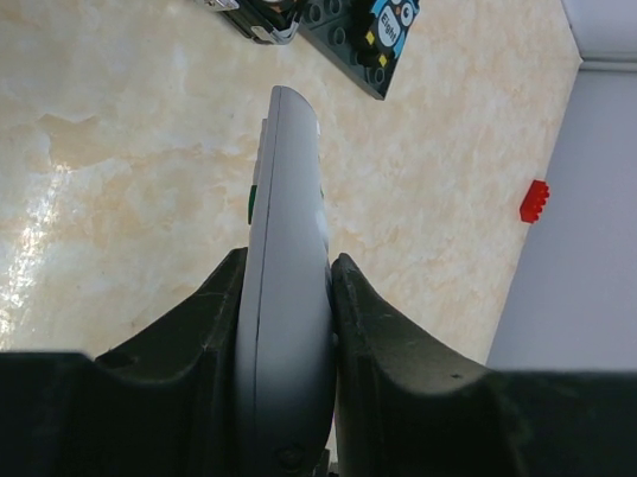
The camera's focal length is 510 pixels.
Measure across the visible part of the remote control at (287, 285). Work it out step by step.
True span ≈ 1.9 cm
Edge pixels: (243, 285), (329, 285)
Apparent span = 329 − 243 = 86 px
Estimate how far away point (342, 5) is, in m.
0.386
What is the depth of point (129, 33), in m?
0.275
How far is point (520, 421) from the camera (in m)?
0.034
